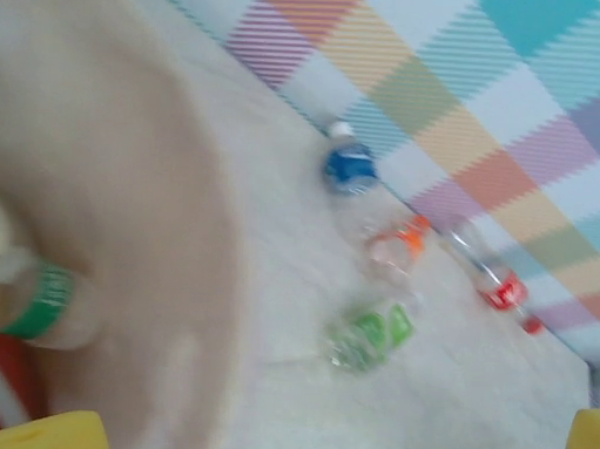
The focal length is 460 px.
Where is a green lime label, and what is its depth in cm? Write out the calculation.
Location: (51, 299)
Endpoints: (22, 337), (64, 268)
Apparent span = sqrt((64 - 22)**2 + (337 - 268)**2) = 81 px
Physical span ~ 3.8 cm
Depth = focal length * physical span / apparent span = 460 * 3.8 / 81 = 21.6 cm
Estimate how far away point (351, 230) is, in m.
0.63
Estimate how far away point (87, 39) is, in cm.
17.2
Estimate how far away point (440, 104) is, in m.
0.59
